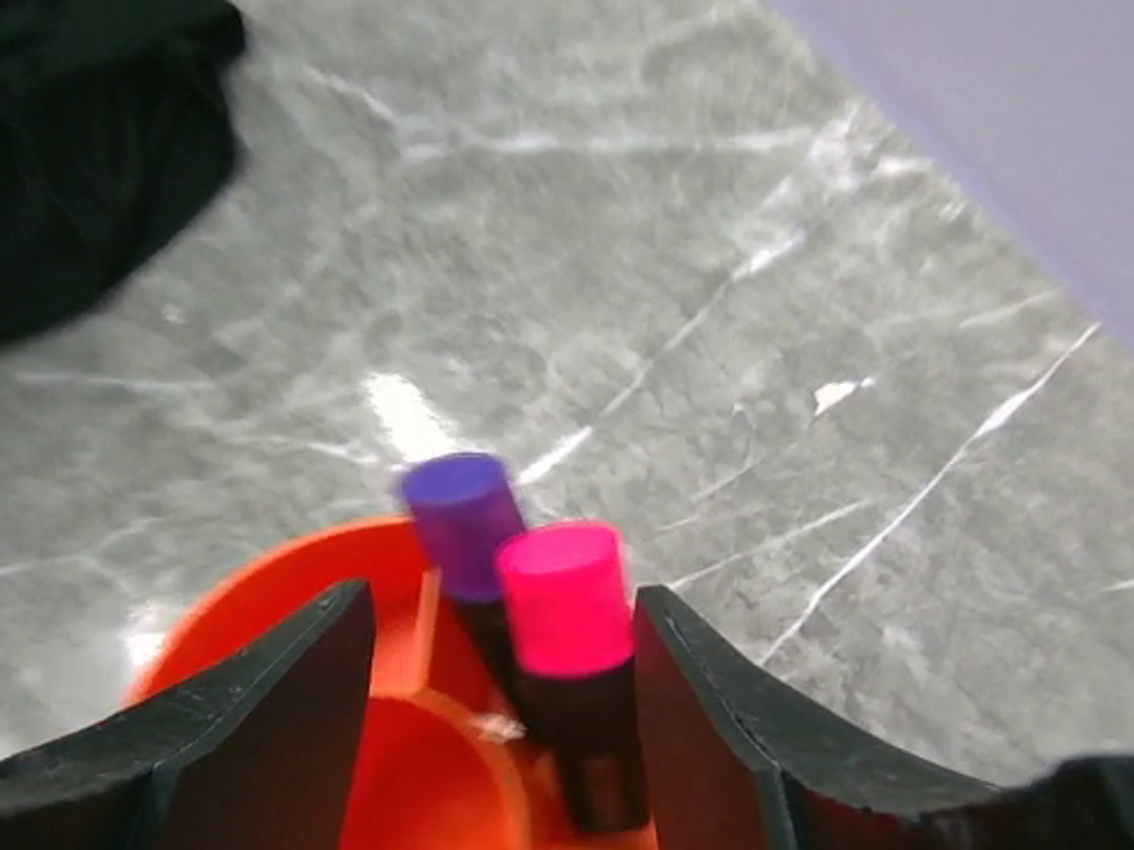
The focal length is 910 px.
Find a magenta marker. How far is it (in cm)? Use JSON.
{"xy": [562, 573], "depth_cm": 18.4}
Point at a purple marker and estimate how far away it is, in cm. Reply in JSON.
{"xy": [458, 497], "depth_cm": 19.1}
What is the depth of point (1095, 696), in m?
0.280
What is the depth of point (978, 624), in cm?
29.1
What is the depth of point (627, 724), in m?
0.198
